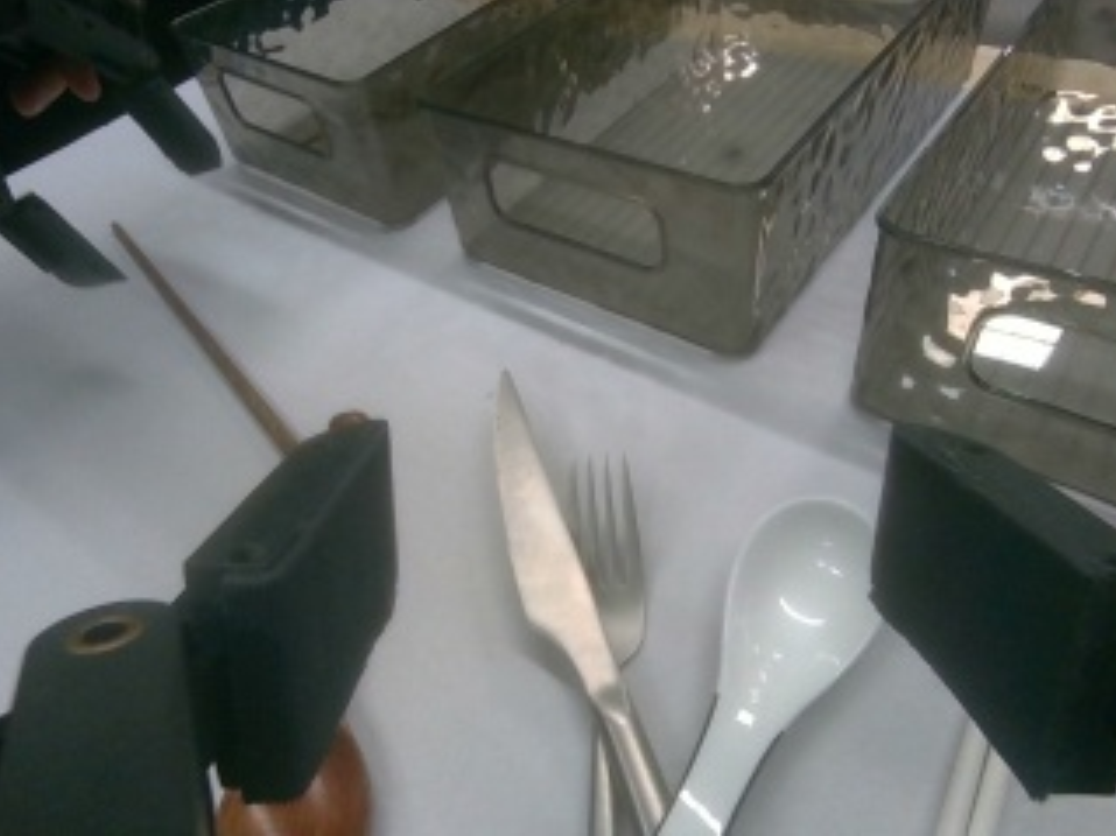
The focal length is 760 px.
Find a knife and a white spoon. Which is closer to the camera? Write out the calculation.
Knife: pixel (544, 554), depth ≈ 22.9 cm
White spoon: pixel (799, 624), depth ≈ 20.7 cm
Compare the depths: 20.7 < 22.9
Answer: white spoon
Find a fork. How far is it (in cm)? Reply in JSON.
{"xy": [606, 515], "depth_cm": 25.3}
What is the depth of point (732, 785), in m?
0.179
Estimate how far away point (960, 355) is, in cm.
22.4
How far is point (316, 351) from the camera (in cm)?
32.8
